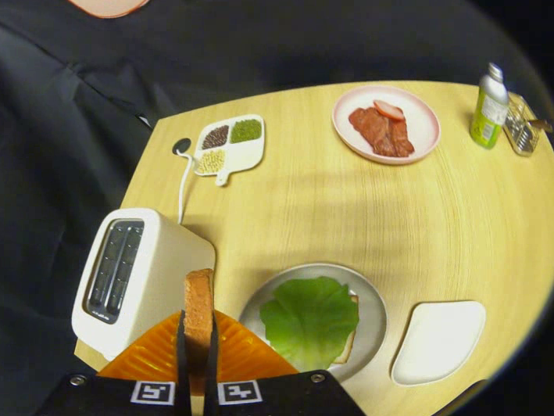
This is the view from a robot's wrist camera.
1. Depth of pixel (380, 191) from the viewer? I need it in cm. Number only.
38.6
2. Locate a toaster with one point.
(129, 278)
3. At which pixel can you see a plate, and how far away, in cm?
(371, 294), 29.1 centimeters
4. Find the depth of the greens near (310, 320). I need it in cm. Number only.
29.5
